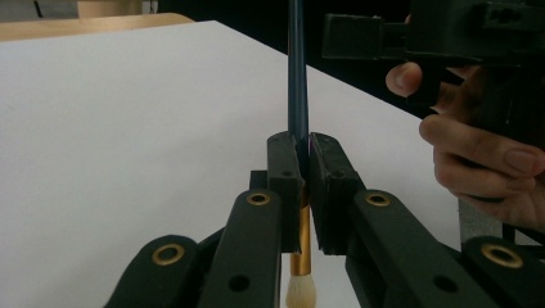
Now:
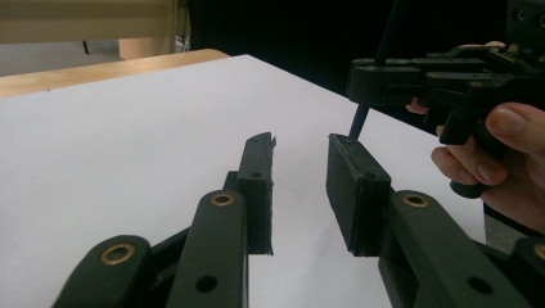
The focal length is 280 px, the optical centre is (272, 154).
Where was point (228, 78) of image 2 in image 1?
[190, 45]
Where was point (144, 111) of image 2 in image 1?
[82, 77]
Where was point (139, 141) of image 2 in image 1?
[70, 114]
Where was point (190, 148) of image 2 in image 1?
[136, 123]
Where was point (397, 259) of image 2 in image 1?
on the gripper
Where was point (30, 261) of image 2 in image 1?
out of view
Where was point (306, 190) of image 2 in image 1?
hidden
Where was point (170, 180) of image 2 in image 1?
[105, 161]
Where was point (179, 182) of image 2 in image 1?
[117, 164]
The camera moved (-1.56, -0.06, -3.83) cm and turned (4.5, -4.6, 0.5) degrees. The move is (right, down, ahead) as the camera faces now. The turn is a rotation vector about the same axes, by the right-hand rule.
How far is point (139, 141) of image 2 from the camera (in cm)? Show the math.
Match in image 1: (70, 114)
Lens distortion: small
With the camera's turn undone = (70, 114) rotated by (-4.5, 4.6, -0.5) degrees = (103, 139)
Parallax in x = 103 - 139 = -36 px
Pixels from centre = 103 - 272 = -169 px
Depth = (focal length * move right - pixels from centre * move ahead) / parallax = (280 * (-1.56) - (-169) * (-3.83)) / (-36) = (-436.8 - 647.27) / (-36) = -1084.07 / (-36) = 30.1 cm
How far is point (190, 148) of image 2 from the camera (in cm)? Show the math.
Match in image 1: (136, 123)
Lens distortion: small
With the camera's turn undone = (136, 123) rotated by (-4.5, 4.6, -0.5) degrees = (163, 147)
Parallax in x = 163 - 190 = -27 px
Pixels from centre = 163 - 272 = -109 px
Depth = (focal length * move right - pixels from centre * move ahead) / parallax = (280 * (-1.56) - (-109) * (-3.83)) / (-27) = (-436.8 - 417.47) / (-27) = -854.27 / (-27) = 31.6 cm
